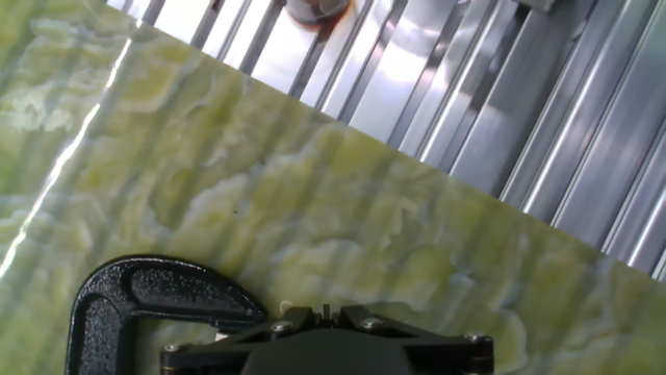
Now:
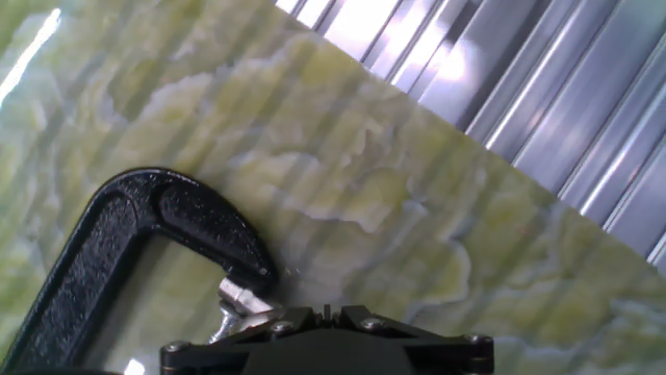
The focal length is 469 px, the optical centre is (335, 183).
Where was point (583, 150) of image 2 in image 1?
[621, 202]
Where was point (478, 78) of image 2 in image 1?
[507, 144]
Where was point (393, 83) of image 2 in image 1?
[423, 160]
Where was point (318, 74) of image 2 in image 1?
[348, 161]
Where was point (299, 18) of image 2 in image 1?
[323, 110]
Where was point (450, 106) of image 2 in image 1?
[481, 176]
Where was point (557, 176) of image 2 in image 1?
[598, 232]
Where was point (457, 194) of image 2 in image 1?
[501, 261]
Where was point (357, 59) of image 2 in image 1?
[383, 141]
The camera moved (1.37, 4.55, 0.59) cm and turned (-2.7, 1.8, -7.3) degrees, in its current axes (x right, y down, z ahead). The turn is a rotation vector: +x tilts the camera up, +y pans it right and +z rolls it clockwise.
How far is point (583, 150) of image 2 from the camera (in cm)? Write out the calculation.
Same point in image 1: (621, 202)
Lens distortion: small
With the camera's turn undone = (621, 202) rotated by (2.7, -1.8, 7.3) degrees = (597, 214)
Disparity in y = 214 - 150 = 64 px
Pixels from centre = 214 - 183 = 31 px
Depth = (focal length · move down - pixels from centre · move ahead) / disparity = (469 · 4.55 - 31 · 0.59) / 64 = (2133.95 - 18.29) / 64 = 2115.66 / 64 = 33.1 cm
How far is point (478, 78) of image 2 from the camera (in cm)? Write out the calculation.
Same point in image 1: (507, 144)
Lens distortion: small
With the camera's turn undone = (507, 144) rotated by (2.7, -1.8, 7.3) degrees = (496, 143)
Disparity in y = 143 - 78 = 65 px
Pixels from centre = 143 - 183 = -40 px
Depth = (focal length · move down - pixels from centre · move ahead) / disparity = (469 · 4.55 - (-40) · 0.59) / 65 = (2133.95 - (-23.6)) / 65 = 2157.55 / 65 = 33.2 cm
